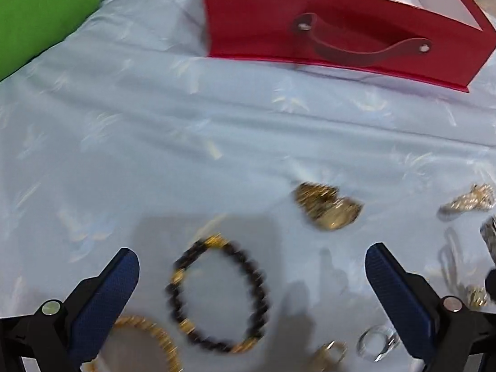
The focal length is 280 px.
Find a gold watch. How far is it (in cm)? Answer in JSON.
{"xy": [329, 207], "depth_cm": 16.5}
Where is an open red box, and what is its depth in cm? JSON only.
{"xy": [340, 36], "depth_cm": 23.7}
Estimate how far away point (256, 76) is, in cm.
25.0
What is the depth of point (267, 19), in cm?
23.3
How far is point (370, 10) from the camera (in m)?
0.20
